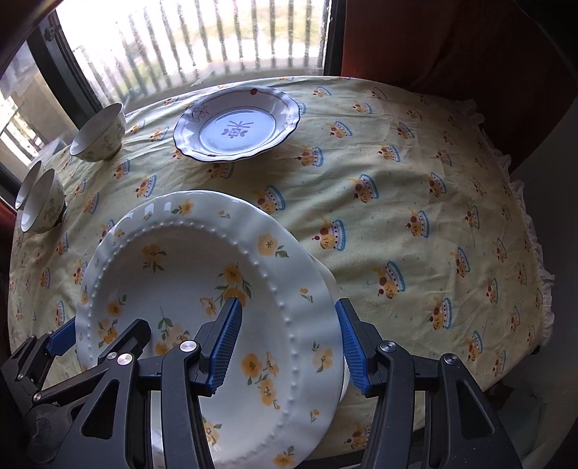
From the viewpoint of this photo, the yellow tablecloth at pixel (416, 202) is 25.2 cm away.
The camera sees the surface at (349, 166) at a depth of 26.5 cm.
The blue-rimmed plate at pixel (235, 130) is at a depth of 28.5 cm.
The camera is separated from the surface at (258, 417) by 9.7 cm.
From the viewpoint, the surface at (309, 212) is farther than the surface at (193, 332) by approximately 11.1 cm.
